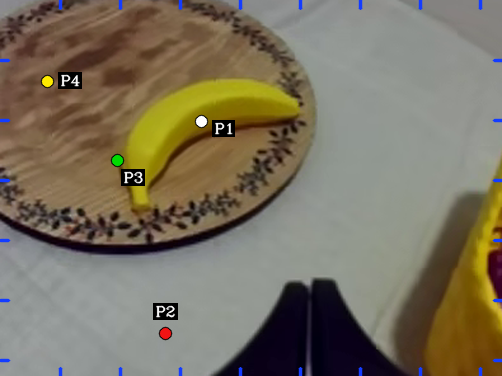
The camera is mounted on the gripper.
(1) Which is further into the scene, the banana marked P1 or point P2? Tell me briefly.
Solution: Farther: the banana marked P1
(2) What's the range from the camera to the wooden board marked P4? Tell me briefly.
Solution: Approximately 37.6 cm.
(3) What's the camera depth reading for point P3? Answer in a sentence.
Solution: It's about 34.0 cm away.
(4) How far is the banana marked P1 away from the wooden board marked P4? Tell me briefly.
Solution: About 14.2 cm.
